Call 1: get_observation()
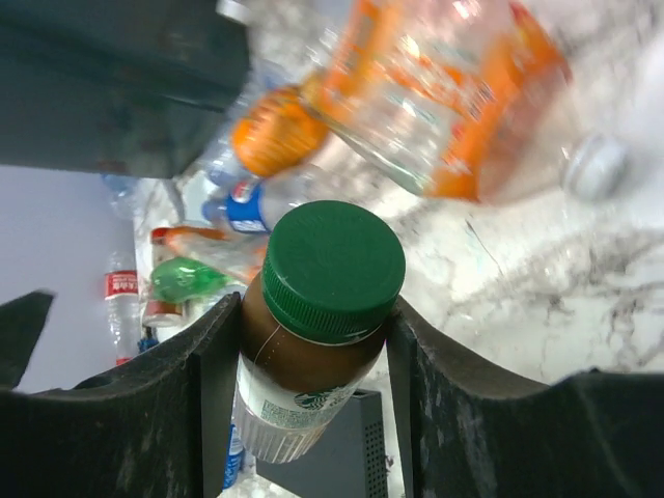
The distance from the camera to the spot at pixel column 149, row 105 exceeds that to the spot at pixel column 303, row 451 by 25.7 centimeters.
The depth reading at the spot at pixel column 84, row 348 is 74.7 centimeters.
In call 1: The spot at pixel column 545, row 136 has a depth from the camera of 24.1 centimeters.
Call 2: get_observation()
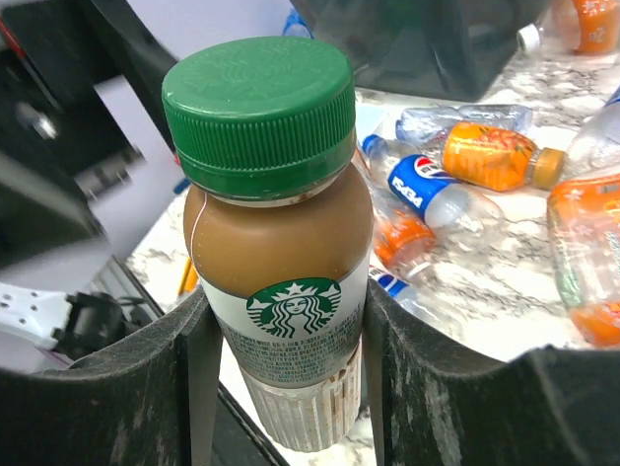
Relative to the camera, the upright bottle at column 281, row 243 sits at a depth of 8.2 centimeters.
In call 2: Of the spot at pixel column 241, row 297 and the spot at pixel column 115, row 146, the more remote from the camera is the spot at pixel column 115, row 146.
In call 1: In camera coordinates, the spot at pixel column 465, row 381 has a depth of 7.2 centimeters.
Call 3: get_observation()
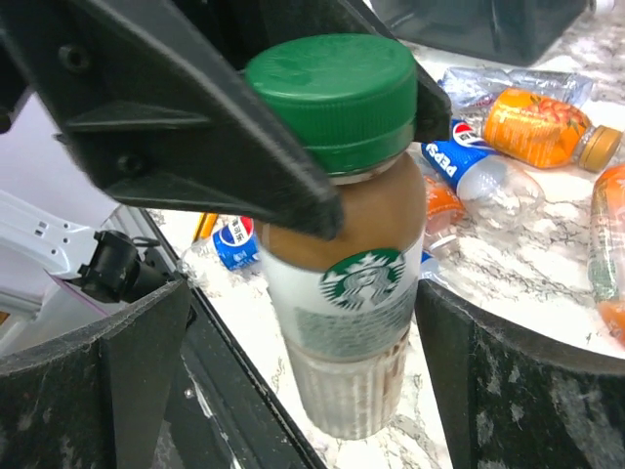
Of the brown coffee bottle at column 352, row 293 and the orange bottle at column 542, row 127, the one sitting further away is the orange bottle.
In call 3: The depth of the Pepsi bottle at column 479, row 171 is 37.4 centimeters.
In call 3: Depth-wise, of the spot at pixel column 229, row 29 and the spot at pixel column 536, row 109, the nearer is the spot at pixel column 229, row 29.
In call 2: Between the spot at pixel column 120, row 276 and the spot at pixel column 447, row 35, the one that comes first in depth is the spot at pixel column 447, row 35.
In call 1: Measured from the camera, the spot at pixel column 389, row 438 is 32.0 centimeters away.
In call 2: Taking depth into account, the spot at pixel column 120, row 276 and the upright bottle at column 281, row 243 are 77.1 centimeters apart.
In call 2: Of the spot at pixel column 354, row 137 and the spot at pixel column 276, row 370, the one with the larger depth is the spot at pixel column 276, row 370.
